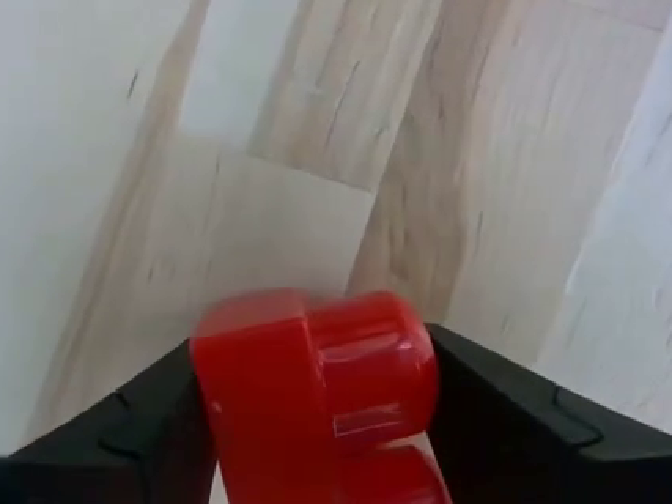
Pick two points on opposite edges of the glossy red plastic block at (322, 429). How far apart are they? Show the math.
Physical size ≈ 3.7 cm
Opposite edges: (214, 448), (433, 410)
Size in the image = √((433 - 214)² + (448 - 410)²) = 222 px
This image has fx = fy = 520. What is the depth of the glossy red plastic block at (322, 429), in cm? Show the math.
Distance from the camera = focal length × physical size / size in the image = 520 × 3.7 / 222 = 8.7 cm
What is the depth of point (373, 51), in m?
0.101
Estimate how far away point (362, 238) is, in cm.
10.6
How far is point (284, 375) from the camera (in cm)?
8.3
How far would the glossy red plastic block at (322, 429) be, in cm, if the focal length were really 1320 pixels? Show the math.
Distance from the camera = focal length × physical size / size in the image = 1320 × 3.7 / 222 = 22.0 cm
